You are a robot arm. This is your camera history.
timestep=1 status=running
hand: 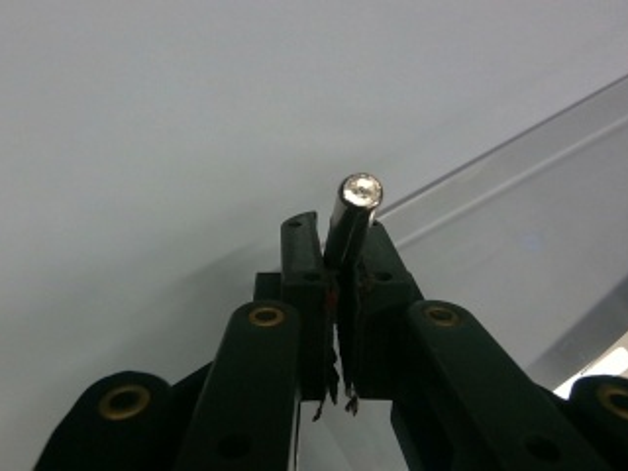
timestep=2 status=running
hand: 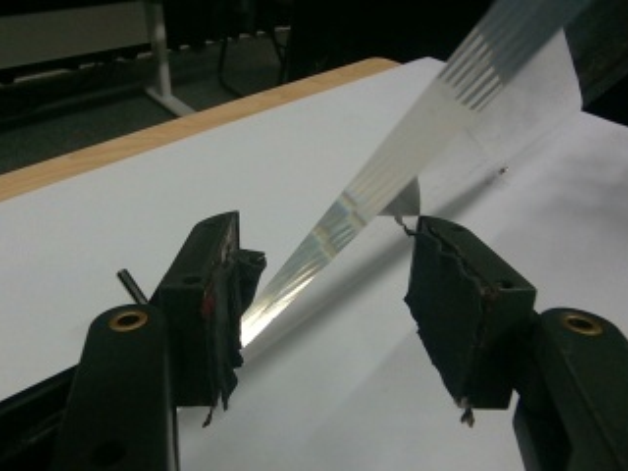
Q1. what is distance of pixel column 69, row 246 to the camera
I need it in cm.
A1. 25.8 cm

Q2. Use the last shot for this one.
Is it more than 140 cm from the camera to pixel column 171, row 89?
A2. yes

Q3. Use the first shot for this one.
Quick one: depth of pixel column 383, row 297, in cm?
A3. 7.7 cm

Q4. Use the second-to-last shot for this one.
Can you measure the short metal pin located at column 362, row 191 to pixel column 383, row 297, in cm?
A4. 1.9 cm

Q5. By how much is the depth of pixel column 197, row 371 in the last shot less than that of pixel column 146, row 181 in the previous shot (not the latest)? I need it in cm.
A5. 7.2 cm

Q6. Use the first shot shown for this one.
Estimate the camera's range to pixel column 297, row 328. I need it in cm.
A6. 6.9 cm

